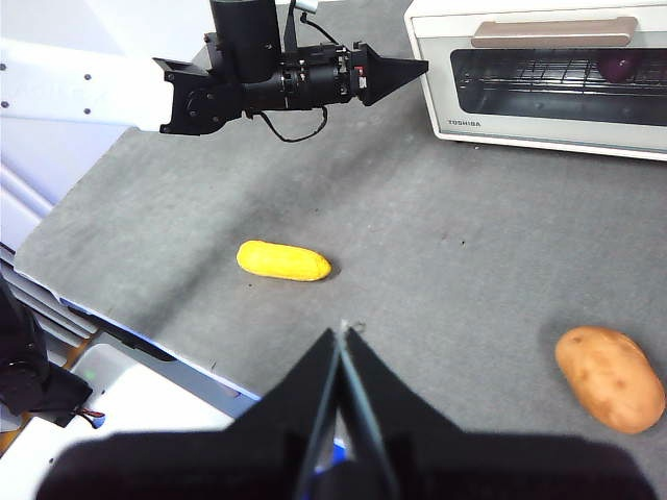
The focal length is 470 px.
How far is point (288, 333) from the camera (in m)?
0.554
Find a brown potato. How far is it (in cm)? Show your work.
Location: (610, 378)
Opposite edges: (577, 398), (646, 356)
Span in pixels = √((646 - 577)² + (398 - 356)²) = 81 px
Real span ≈ 6.2 cm
Depth = focal length × real span / span in pixels = 470 × 6.2 / 81 = 36.0 cm
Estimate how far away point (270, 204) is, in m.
0.695
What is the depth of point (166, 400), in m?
0.556
